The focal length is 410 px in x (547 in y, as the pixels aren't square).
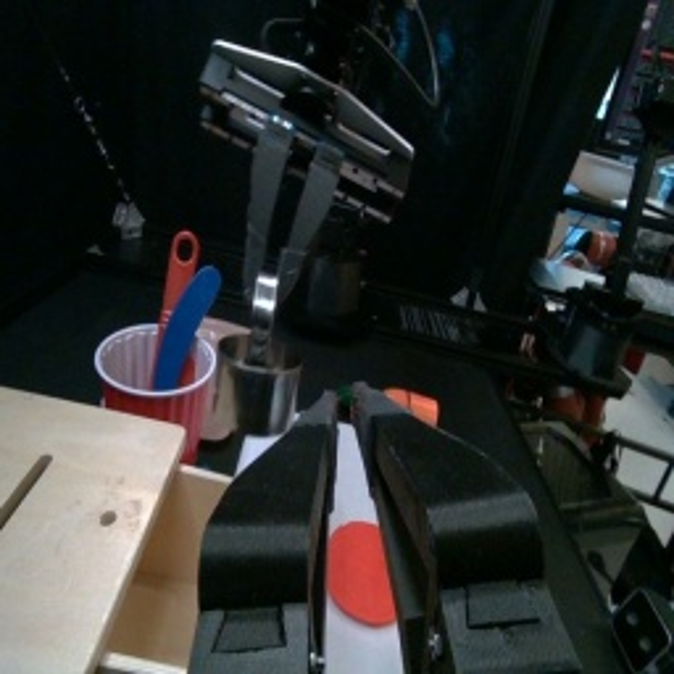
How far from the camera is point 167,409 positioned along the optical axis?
0.319 metres

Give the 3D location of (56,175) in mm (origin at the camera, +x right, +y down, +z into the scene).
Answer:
(-446, -198, 641)

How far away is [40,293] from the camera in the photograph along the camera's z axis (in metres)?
0.590

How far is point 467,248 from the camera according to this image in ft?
2.752

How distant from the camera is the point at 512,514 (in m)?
0.073

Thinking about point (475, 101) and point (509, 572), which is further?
point (475, 101)

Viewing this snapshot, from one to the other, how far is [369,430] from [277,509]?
0.048 metres

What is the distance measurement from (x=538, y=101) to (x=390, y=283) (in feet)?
1.232

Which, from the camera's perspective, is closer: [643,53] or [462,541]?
[462,541]

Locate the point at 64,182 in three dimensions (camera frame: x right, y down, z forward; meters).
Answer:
(-0.448, -0.195, 0.662)

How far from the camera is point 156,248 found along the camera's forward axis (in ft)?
2.517

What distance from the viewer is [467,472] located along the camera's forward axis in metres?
0.083

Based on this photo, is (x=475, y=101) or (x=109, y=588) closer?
(x=109, y=588)

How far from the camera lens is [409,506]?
0.085 m

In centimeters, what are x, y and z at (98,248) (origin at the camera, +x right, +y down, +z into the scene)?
(-43.0, -12.6, 72.8)

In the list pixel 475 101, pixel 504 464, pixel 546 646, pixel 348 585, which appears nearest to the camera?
pixel 546 646

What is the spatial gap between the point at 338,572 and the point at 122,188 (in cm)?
75.2

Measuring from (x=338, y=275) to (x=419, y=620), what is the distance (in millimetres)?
564

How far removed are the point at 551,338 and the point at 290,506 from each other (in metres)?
0.783

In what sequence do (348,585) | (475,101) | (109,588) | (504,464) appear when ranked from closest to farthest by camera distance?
(109,588) → (348,585) → (504,464) → (475,101)

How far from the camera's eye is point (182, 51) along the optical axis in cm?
76.6

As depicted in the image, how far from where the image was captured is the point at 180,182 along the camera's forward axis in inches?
33.21

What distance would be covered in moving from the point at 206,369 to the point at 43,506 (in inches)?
6.21
